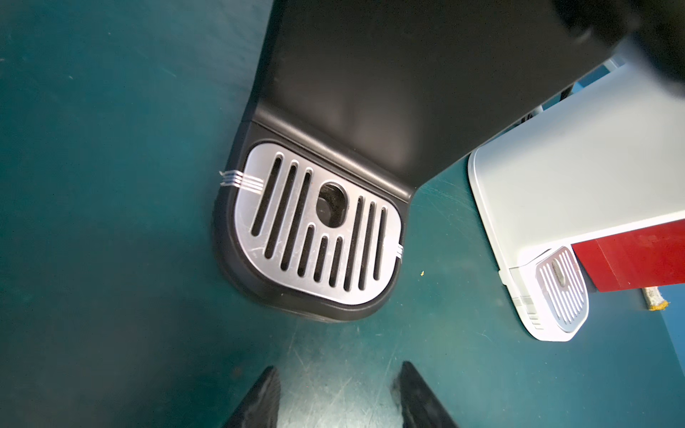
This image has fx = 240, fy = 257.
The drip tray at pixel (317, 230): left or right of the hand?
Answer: Left.
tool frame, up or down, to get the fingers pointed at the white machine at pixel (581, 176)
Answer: Up.
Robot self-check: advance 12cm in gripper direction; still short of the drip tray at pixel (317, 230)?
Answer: Nope.
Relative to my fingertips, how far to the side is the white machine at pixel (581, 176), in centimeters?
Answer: 17.2cm right.
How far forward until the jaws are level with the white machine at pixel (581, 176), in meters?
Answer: About 0.102m.
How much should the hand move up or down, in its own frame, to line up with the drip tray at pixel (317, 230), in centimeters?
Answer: 2.2cm up.
